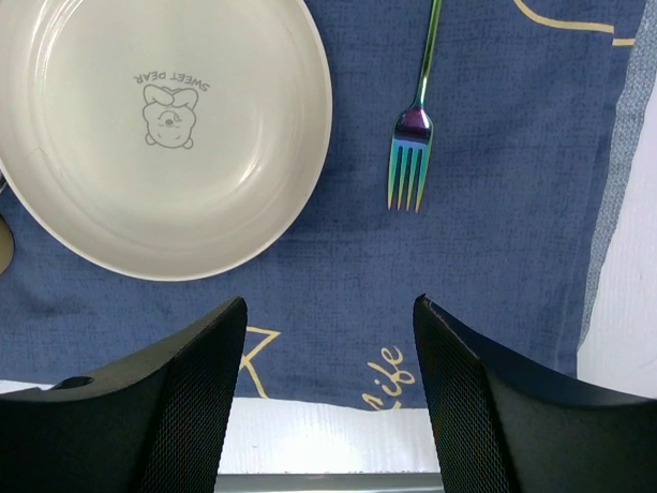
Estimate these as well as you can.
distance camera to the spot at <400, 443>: 0.133m
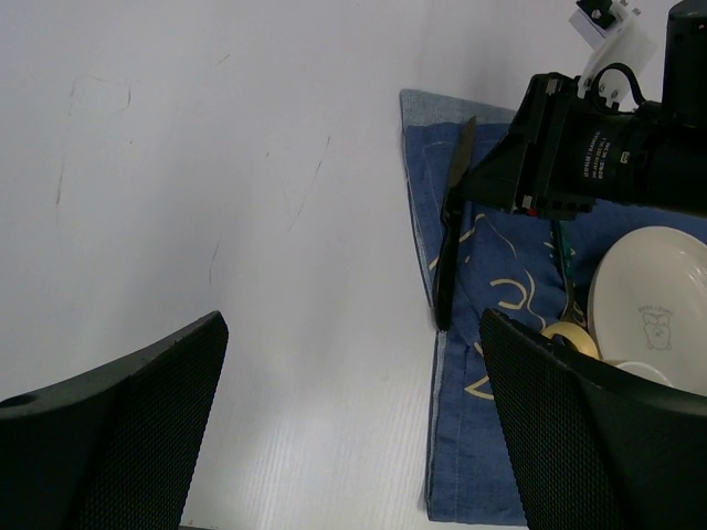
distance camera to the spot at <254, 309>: 0.337m
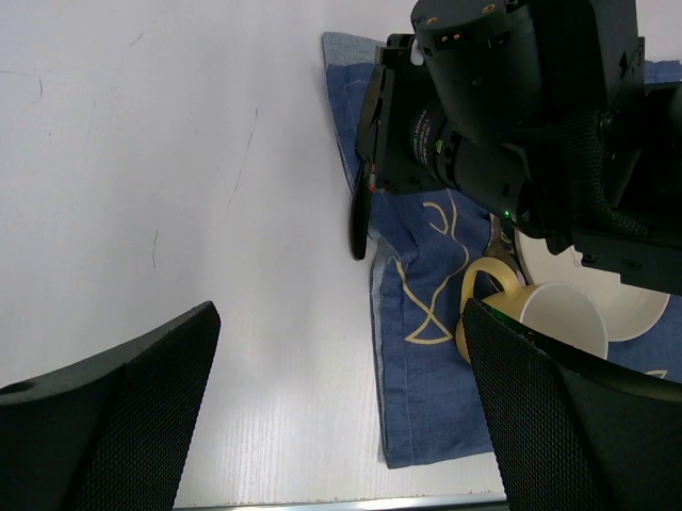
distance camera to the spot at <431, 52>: 0.151m
